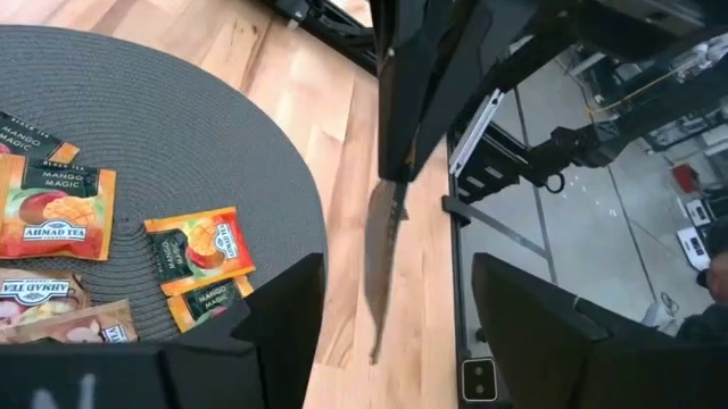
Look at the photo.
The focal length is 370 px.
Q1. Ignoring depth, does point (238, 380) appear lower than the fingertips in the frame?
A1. yes

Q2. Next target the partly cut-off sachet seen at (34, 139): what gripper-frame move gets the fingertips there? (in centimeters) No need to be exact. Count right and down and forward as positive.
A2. (-26, -1, 17)

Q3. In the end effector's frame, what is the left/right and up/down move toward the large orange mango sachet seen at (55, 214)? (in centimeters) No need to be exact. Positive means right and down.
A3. (-23, 4)

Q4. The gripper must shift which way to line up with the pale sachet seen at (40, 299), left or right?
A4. left

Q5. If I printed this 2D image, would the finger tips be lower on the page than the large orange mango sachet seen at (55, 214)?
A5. yes

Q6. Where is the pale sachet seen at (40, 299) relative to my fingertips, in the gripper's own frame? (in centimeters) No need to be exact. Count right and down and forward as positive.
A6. (-22, 8, 10)

